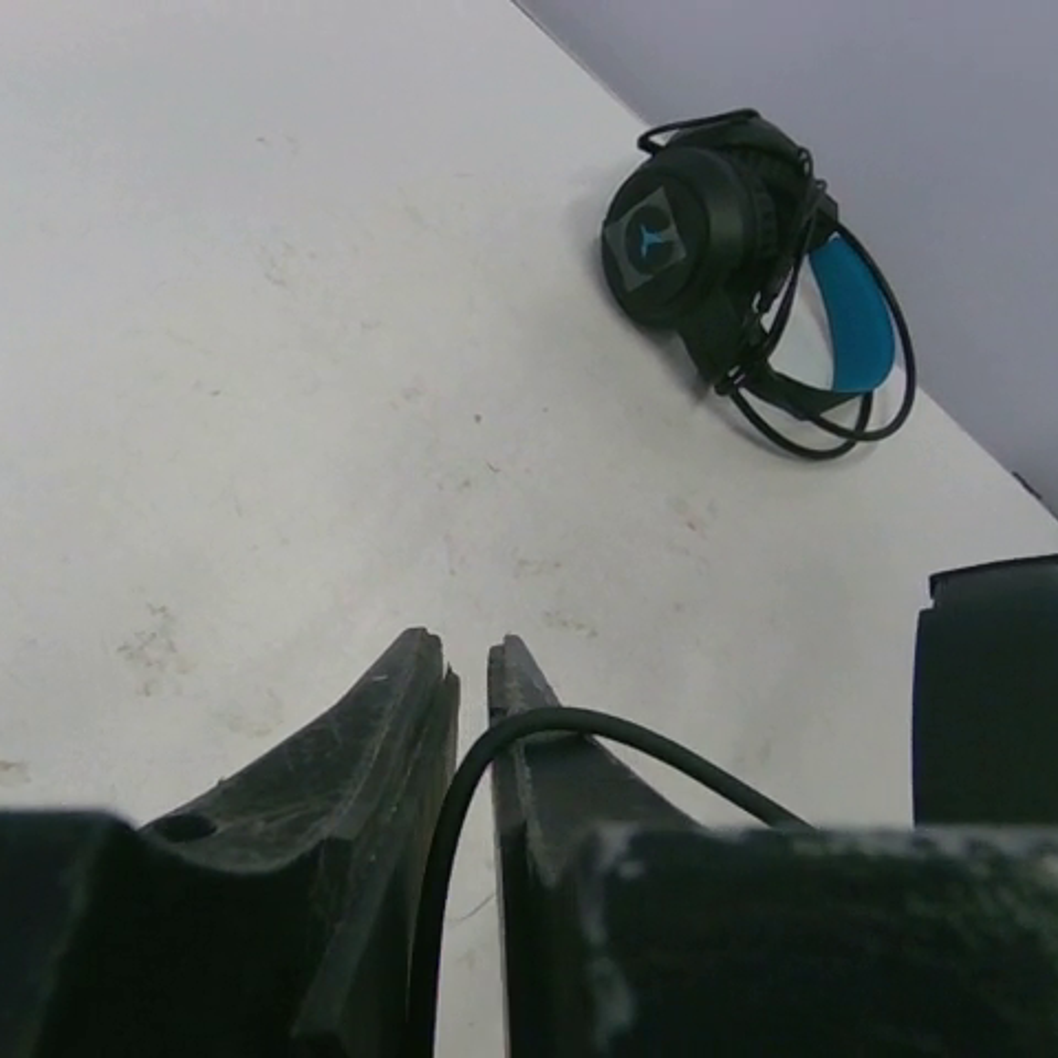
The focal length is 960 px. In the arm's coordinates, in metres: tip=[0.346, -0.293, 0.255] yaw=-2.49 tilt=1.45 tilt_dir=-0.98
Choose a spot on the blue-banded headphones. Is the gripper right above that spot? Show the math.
Blue-banded headphones: pixel (737, 243)
Going straight down, the gripper lands at: (205, 914)
Error right in the image ≈ 0.206 m
Error up in the image ≈ 0.340 m
Image right, in the arm's axes = (cos(yaw), sin(yaw)) = (cos(-2.49), sin(-2.49)) = (-0.795, -0.606)
Image up, in the arm's axes = (-sin(yaw), cos(yaw)) = (0.606, -0.795)
Move = error right · image right + error up · image up = 0.206 · (-0.795, -0.606) + 0.340 · (0.606, -0.795) = (0.042, -0.395) m
Target = tip + move = (0.346, -0.293) + (0.042, -0.395) = (0.388, -0.688) m
Length of the move = √(0.042² + (-0.395)²) = 0.397 m
Lined up (within 0.02 m)? 0.397 ≥ 0.02, so no
